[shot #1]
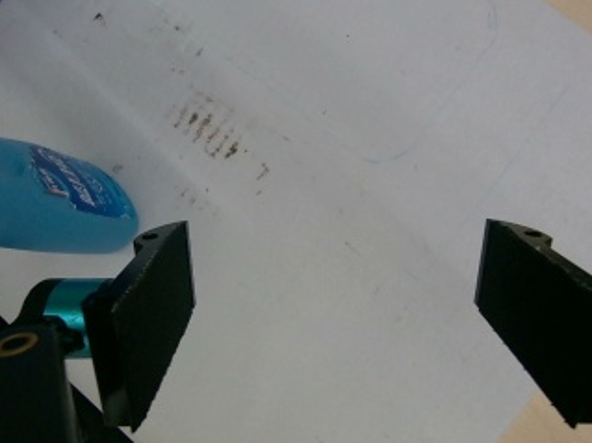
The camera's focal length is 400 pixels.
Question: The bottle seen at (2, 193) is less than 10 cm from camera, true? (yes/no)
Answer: no

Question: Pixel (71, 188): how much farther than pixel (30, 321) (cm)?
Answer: About 18.7 cm further away.

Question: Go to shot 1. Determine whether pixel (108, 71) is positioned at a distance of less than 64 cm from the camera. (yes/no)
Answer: yes

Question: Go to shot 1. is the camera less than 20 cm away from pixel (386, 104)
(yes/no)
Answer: no

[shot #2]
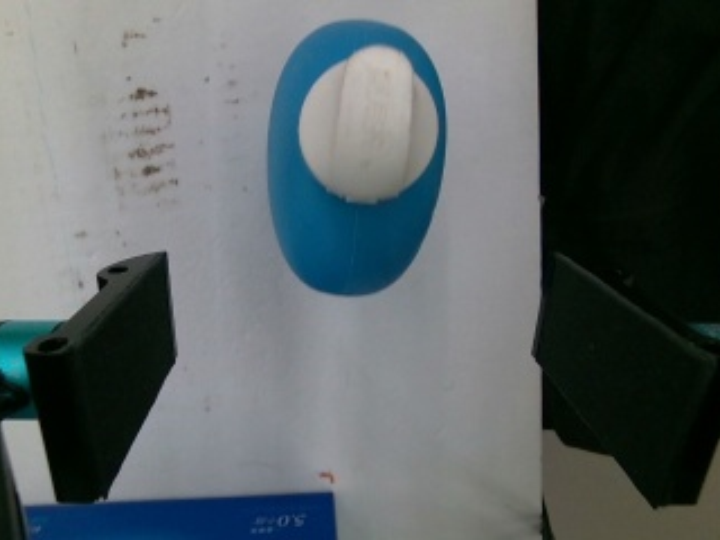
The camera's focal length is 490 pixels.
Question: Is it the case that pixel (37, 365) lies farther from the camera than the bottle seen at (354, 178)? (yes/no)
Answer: no

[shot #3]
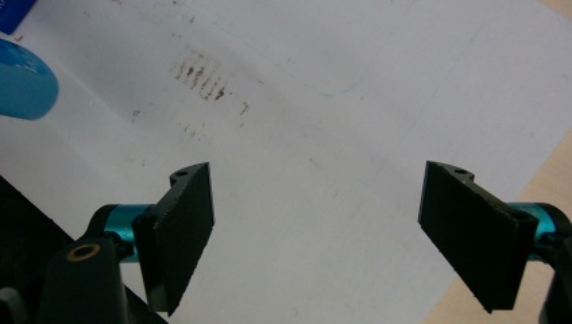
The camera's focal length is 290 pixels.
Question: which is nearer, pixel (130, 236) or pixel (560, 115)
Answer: Pixel (130, 236) is closest.

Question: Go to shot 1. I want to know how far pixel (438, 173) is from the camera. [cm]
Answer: 33.6 cm.

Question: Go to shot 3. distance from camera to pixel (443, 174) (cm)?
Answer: Around 9.4 cm.

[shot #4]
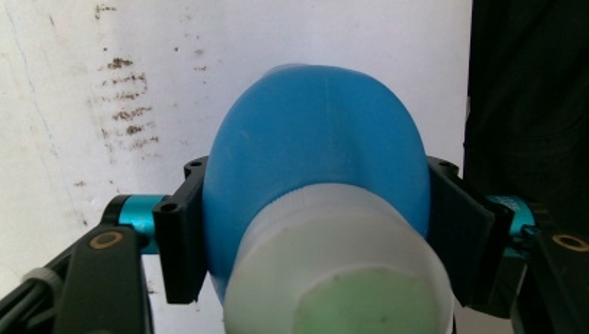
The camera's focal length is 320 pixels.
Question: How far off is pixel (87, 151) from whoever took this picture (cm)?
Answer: I'd say 22.6 cm.

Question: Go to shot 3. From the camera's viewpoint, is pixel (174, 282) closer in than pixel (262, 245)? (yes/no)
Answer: yes

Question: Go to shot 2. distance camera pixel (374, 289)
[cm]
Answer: Close to 16.6 cm.

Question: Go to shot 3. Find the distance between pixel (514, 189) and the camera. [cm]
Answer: Roughly 29.1 cm.

